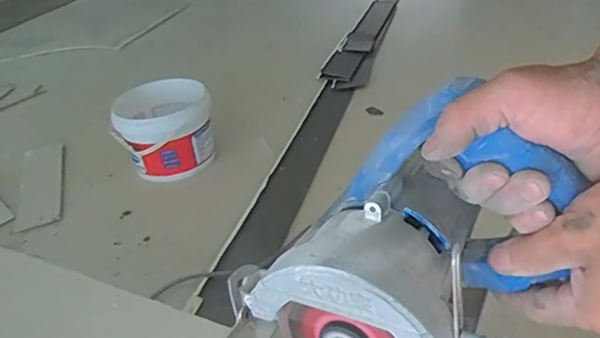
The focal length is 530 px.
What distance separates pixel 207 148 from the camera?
49.62 inches

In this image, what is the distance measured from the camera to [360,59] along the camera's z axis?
1.717 metres

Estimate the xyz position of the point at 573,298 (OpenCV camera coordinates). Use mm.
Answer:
(148, 70, 286)

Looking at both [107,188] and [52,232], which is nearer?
[52,232]

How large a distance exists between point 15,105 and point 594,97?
1.816 m

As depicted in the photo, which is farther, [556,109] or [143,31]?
[143,31]

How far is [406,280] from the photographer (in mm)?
296

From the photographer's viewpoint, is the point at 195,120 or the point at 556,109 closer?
the point at 556,109

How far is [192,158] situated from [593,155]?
3.396ft

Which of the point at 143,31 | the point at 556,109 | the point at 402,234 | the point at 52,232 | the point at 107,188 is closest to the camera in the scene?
the point at 556,109

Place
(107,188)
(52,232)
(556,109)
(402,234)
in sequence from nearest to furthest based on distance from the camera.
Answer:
(556,109) → (402,234) → (52,232) → (107,188)

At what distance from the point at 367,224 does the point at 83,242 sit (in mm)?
908

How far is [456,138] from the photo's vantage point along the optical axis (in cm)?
28.5

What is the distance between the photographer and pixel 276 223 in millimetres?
1067

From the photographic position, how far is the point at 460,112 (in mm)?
284

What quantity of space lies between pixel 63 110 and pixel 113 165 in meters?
0.491

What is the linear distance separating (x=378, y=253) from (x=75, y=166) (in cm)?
118.5

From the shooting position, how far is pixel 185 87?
136.6 cm

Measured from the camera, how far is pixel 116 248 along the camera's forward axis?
106.7 cm

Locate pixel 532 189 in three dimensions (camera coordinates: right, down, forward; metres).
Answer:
(0.127, 0.011, 0.288)

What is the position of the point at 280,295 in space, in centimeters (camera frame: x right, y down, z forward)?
(-1.2, 7.7, 32.1)

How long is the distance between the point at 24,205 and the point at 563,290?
4.007 feet

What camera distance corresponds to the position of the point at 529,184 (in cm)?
29.0
